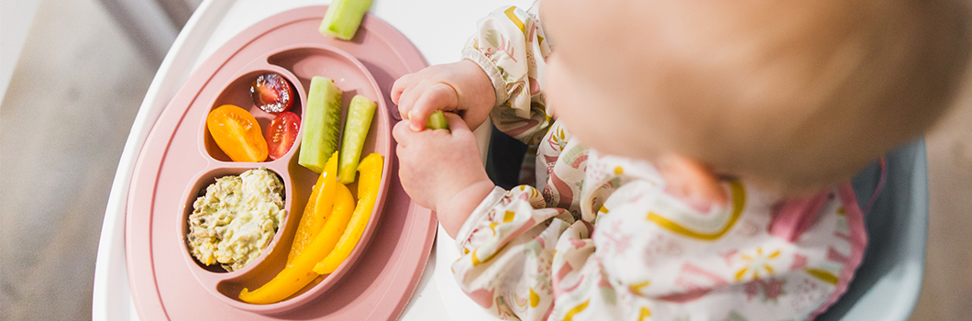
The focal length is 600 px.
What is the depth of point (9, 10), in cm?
47.8
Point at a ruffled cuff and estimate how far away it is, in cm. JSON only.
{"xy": [479, 215], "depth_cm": 33.4}
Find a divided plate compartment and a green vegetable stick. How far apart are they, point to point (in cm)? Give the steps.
Divided plate compartment: pixel (285, 169), depth ≈ 39.4 cm
Green vegetable stick: pixel (320, 124), depth ≈ 39.1 cm
Difference across the image ≈ 3.7 cm
Depth difference = 39.4 - 39.1 = 0.3 cm
Total distance = √(difference across the image² + depth difference²) = √(3.7² + 0.3²) = 3.7 cm
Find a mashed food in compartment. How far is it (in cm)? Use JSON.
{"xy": [237, 219], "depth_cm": 37.9}
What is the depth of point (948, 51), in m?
0.21
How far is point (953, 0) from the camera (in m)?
0.21
